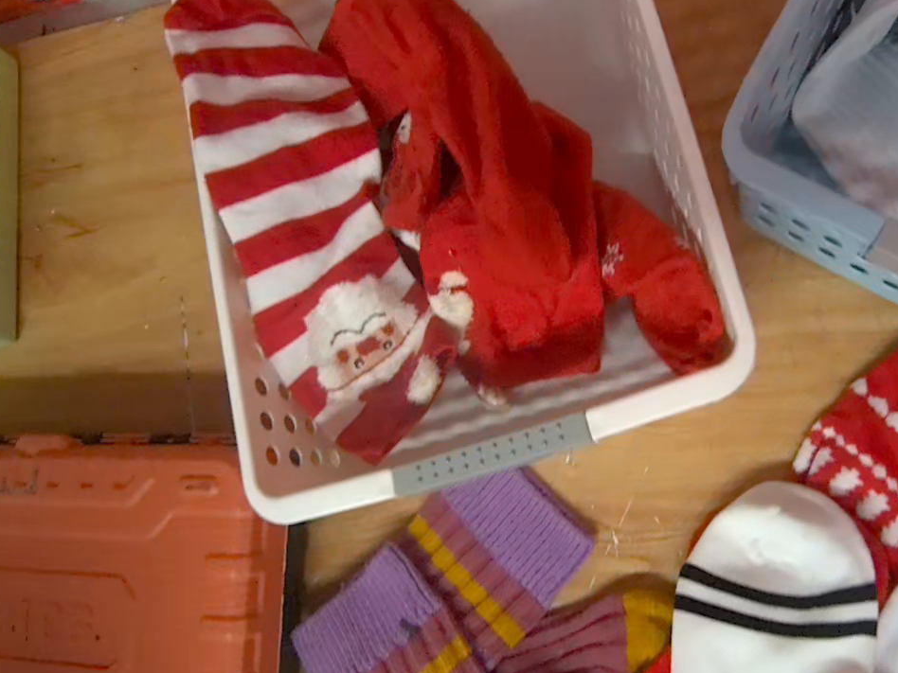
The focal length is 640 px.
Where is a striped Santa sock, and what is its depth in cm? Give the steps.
Location: (355, 339)
Edge pixels: (233, 242), (372, 187)
Size in pixels = √((372 − 233)² + (242 − 187)²) = 149 px
Physical size ≈ 6.6 cm
Depth = focal length × physical size ÷ size in pixels = 640 × 6.6 ÷ 149 = 28.3 cm
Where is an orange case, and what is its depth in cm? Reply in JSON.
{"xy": [58, 599], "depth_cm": 31.7}
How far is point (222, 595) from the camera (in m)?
0.296
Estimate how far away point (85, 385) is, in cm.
39.9
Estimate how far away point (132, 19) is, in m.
0.426
